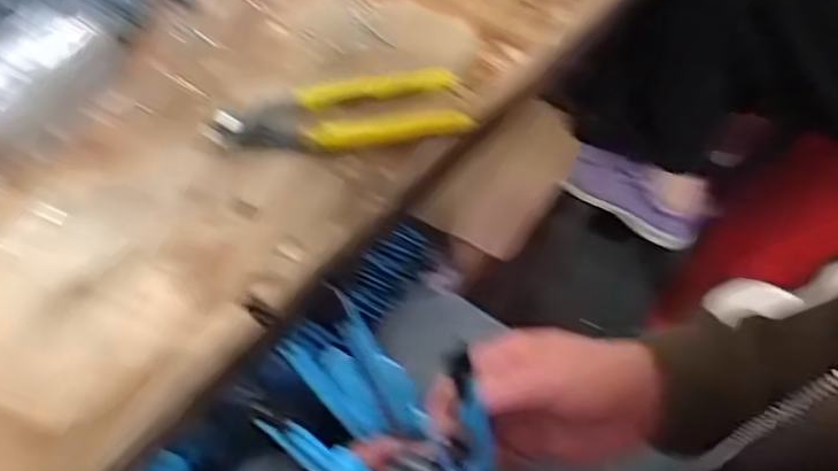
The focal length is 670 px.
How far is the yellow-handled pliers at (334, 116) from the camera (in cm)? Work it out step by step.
Opposite edges: (212, 120), (459, 87)
Actual size across the view ≈ 16.6 cm
Size in pixels = √((459 − 212)² + (120 − 87)²) = 249 px
Distance = focal length × actual size / size in pixels = 670 × 16.6 / 249 = 44.7 cm
